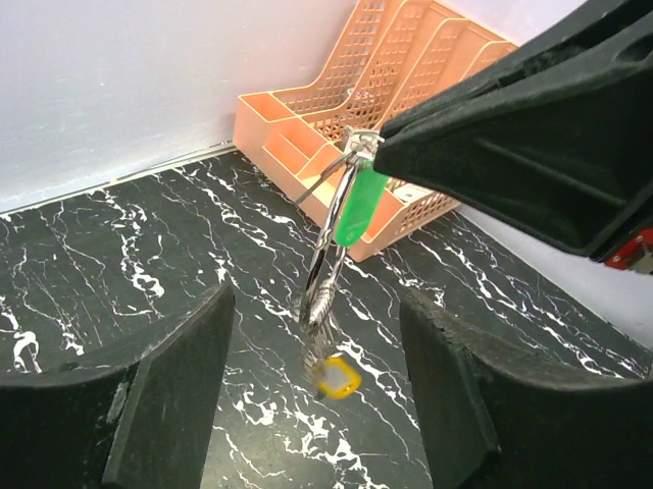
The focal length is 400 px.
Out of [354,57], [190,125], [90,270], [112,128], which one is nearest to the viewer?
[90,270]

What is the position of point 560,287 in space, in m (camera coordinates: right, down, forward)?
(0.415, 0.069, 0.680)

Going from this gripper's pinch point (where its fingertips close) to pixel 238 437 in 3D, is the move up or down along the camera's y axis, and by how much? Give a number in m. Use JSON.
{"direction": "down", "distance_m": 0.161}

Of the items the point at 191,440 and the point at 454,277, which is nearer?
the point at 191,440

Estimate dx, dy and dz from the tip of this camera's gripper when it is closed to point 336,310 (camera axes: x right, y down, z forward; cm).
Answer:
(2.4, 6.2, 36.4)

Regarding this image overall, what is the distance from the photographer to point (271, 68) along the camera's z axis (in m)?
0.689

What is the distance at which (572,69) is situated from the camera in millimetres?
109

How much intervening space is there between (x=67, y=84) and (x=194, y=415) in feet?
1.675

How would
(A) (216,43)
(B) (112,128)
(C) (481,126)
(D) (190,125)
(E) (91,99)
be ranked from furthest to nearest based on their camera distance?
(D) (190,125) → (A) (216,43) → (B) (112,128) → (E) (91,99) → (C) (481,126)

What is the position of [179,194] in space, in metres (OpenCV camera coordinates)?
(-0.204, -0.078, 0.582)

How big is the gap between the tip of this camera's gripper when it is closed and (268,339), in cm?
32.5

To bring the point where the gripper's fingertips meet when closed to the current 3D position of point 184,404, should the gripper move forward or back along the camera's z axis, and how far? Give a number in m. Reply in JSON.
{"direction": "back", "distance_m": 0.051}

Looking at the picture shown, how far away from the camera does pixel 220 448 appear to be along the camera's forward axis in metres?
0.365

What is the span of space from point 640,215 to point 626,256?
0.052 feet

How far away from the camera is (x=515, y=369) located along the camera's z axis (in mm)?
73

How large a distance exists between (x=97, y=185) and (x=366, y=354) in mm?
427

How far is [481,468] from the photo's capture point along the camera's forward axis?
0.075 meters

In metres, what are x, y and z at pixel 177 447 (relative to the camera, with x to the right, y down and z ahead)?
(-0.034, 0.047, 0.094)

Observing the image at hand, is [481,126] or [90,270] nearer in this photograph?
[481,126]

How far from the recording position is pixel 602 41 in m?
0.117

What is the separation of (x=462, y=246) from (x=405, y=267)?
5.60 inches

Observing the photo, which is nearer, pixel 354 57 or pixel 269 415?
pixel 269 415

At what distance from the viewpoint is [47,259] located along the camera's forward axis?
1.481 feet

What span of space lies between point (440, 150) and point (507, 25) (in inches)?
25.05

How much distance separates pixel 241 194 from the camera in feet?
2.034

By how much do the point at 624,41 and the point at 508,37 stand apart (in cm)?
63.4

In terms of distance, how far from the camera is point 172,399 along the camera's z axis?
0.091 m
